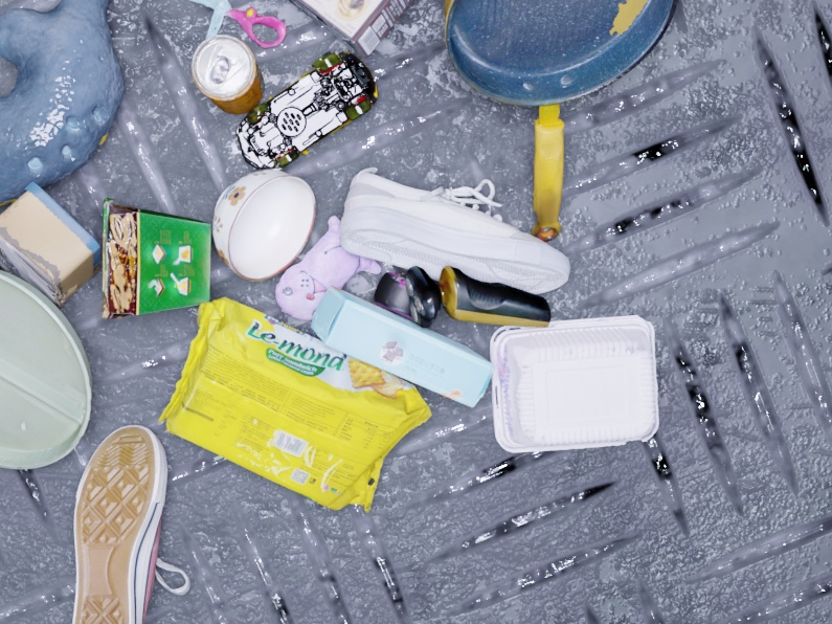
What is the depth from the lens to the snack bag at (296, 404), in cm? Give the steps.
Edge pixels: (199, 306), (430, 417)
Actual size across the view ~ 25.5 cm
Apparent size = sqrt((430 - 199)**2 + (417 - 306)**2) = 256 px
Focal length ~ 960 px
Depth = focal length * actual size / apparent size = 960 * 25.5 / 256 = 95.6 cm
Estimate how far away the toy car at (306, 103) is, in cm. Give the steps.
Edge pixels: (240, 153), (368, 68)
Actual size across the view ~ 15.5 cm
Apparent size = sqrt((368 - 240)**2 + (153 - 68)**2) = 154 px
Depth = focal length * actual size / apparent size = 960 * 15.5 / 154 = 96.6 cm
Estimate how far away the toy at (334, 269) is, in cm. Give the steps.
Edge pixels: (282, 312), (349, 252)
Actual size across the view ~ 9.2 cm
Apparent size = sqrt((349 - 282)**2 + (312 - 252)**2) = 90 px
Depth = focal length * actual size / apparent size = 960 * 9.2 / 90 = 98.1 cm
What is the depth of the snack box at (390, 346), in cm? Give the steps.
Edge pixels: (315, 310), (489, 384)
Actual size across the view ~ 18.9 cm
Apparent size = sqrt((489 - 315)**2 + (384 - 310)**2) = 189 px
Depth = focal length * actual size / apparent size = 960 * 18.9 / 189 = 96.0 cm
